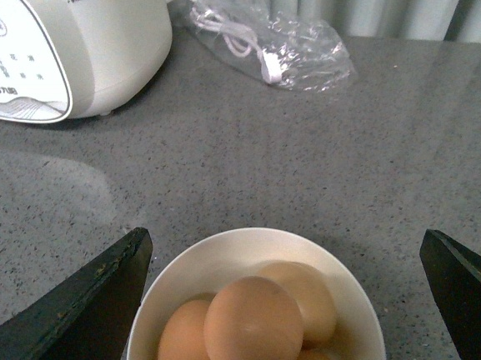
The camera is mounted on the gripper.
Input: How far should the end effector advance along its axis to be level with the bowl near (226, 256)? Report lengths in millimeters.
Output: 67 millimeters
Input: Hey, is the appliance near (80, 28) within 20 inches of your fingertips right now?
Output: Yes
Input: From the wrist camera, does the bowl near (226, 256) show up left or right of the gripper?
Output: Left
